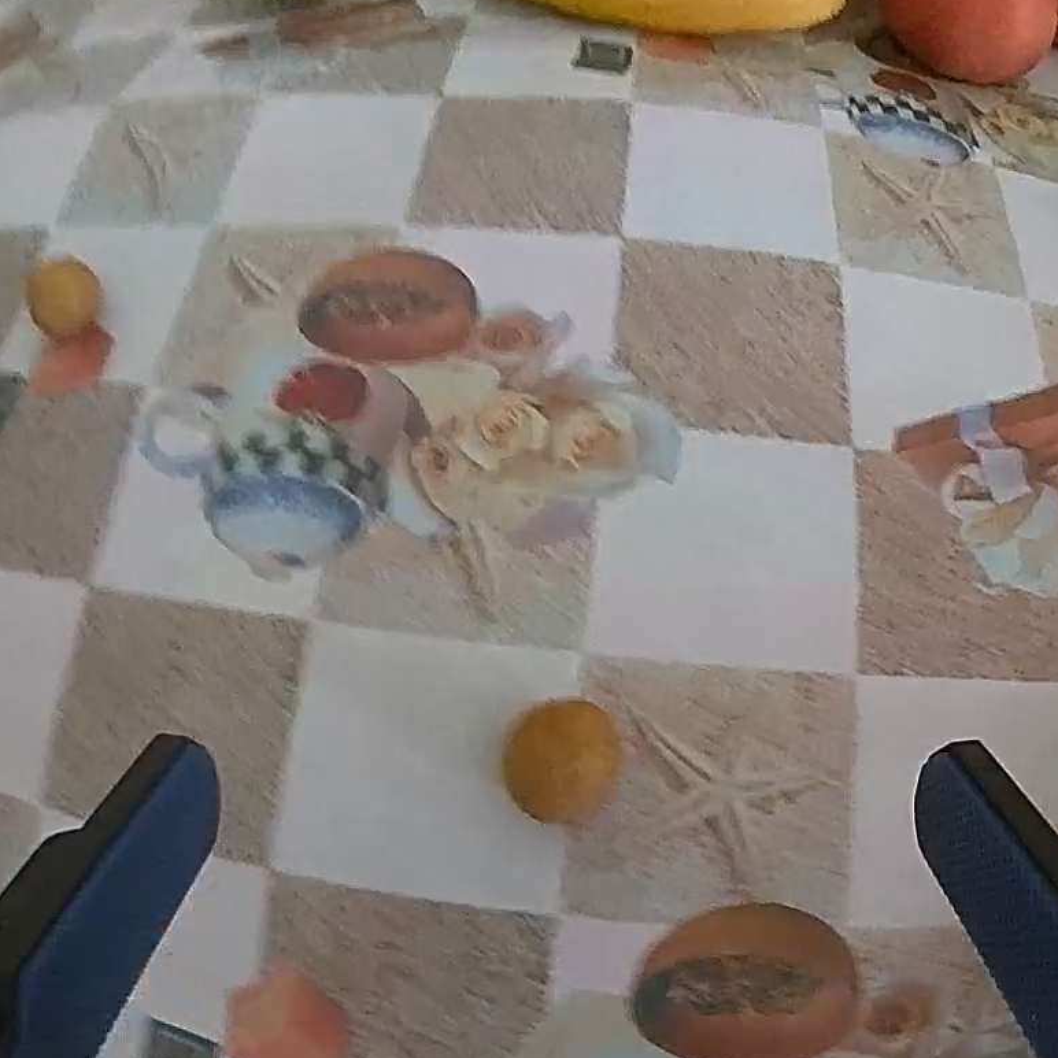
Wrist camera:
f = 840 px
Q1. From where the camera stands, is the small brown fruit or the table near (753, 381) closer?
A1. the small brown fruit

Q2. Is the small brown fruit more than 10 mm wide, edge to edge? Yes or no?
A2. yes

